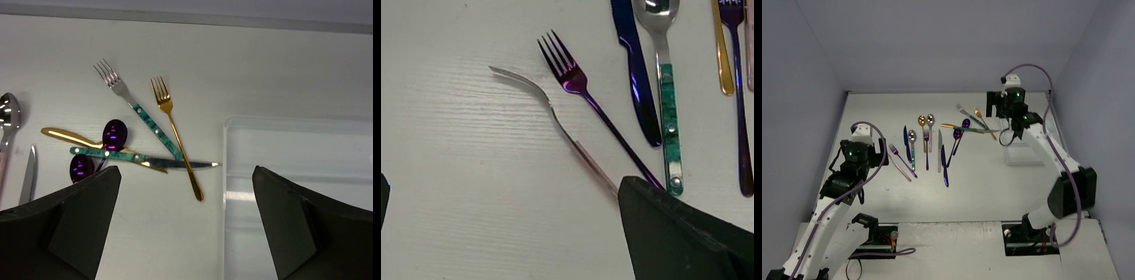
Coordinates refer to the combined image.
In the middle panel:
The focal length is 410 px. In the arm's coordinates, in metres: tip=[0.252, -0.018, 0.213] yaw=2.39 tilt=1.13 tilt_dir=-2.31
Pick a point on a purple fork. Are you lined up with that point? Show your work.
Purple fork: at (568, 74)
Spot straight below the gripper: (519, 215)
Gap right in the image ≈ 0.045 m
Gap up in the image ≈ 0.124 m
Image right, in the arm's axes = (cos(yaw), sin(yaw)) = (cos(2.39), sin(2.39)) = (-0.731, 0.683)
Image up, in the arm's axes = (-sin(yaw), cos(yaw)) = (-0.683, -0.731)
Move = gap right * image right + gap up * image up = 0.045 * (-0.731, 0.683) + 0.124 * (-0.683, -0.731) = (-0.118, -0.060) m
New position = tip + move = (0.252, -0.018) + (-0.118, -0.060) = (0.134, -0.078) m
Length of the move = sqrt((-0.118)^2 + (-0.060)^2) = 0.132 m
Lined up (within 0.02 m)? 0.132 >= 0.02, so no
